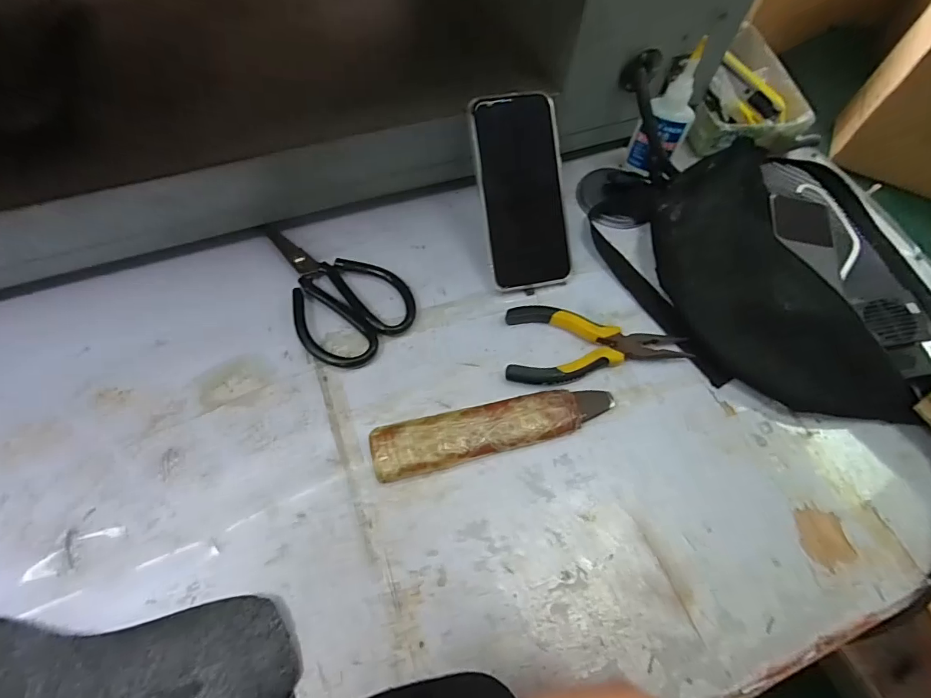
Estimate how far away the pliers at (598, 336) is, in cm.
39.1
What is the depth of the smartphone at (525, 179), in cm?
41.1
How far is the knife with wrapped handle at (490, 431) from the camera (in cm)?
35.3
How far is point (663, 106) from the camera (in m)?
0.430
